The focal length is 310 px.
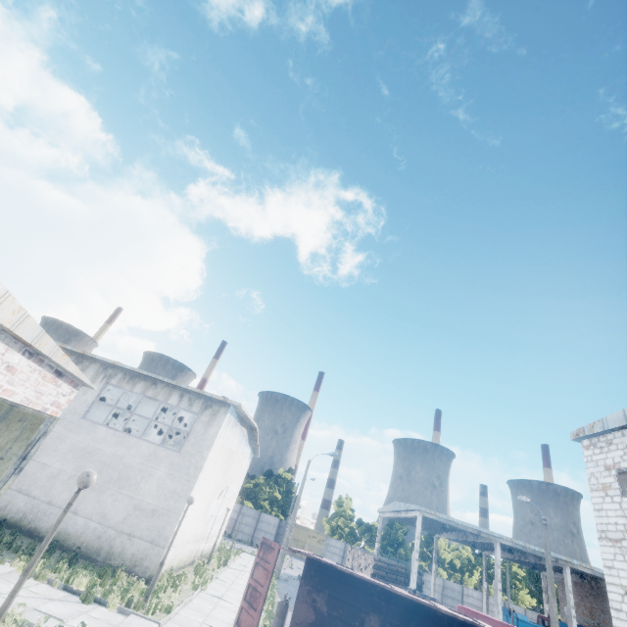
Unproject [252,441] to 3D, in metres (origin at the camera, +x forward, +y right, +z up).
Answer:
(27.64, -5.40, -11.27)

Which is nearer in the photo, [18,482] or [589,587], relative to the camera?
[18,482]

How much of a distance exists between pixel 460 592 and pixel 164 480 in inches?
2126

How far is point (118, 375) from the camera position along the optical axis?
1772 cm

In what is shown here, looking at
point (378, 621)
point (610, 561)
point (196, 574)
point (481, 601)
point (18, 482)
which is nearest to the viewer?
point (378, 621)

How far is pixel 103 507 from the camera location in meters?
14.4

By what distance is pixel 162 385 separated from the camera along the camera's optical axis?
17.6 metres

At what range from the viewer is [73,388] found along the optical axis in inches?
296

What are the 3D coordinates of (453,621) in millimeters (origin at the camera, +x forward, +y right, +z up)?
(8711, 3879, -8561)

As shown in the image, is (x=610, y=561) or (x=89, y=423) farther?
(x=89, y=423)

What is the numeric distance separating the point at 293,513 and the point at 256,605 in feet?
63.7

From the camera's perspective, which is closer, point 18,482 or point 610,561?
point 610,561

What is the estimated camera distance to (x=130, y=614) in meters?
9.76

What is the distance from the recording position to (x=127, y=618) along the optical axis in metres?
9.51

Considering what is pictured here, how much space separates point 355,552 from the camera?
28797 mm

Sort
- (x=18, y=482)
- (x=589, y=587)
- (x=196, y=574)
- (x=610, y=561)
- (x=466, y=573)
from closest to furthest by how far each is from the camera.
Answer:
(x=610, y=561), (x=18, y=482), (x=196, y=574), (x=589, y=587), (x=466, y=573)

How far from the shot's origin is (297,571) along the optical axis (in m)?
32.3

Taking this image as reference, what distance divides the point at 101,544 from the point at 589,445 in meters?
22.6

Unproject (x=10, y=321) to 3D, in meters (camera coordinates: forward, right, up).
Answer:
(5.37, -5.19, -0.14)

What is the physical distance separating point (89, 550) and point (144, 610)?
487cm

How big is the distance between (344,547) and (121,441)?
4593 centimetres

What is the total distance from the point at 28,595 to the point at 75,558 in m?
4.10

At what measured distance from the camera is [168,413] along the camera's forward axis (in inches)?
1133
